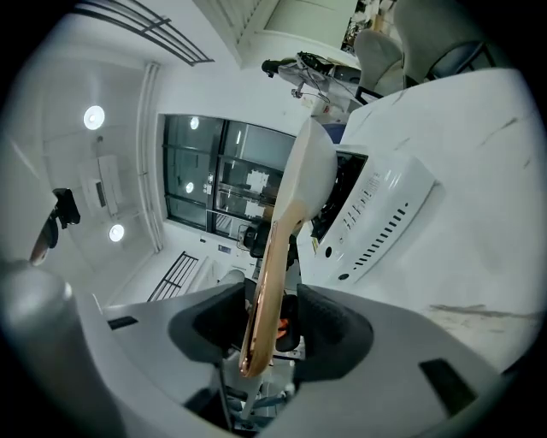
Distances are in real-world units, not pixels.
From pixel (372, 240) to pixel (261, 217) it is 3.66 metres.
In camera coordinates, pixel (249, 128) has a depth of 2.60 metres.
In this image, the depth of pixel (214, 249) is roughly 4.23 metres.
Of pixel (372, 240) and pixel (165, 269), the one farther from the camera is pixel (165, 269).
The distance from the camera to pixel (261, 217) is 3.81 metres.
From the lens, pixel (283, 310) is about 1.11 metres away.
The segment joining pixel (214, 249) and pixel (283, 310) has a length of 3.76 metres.
From where the picture was taken, pixel (211, 251) is about 4.31 metres away.
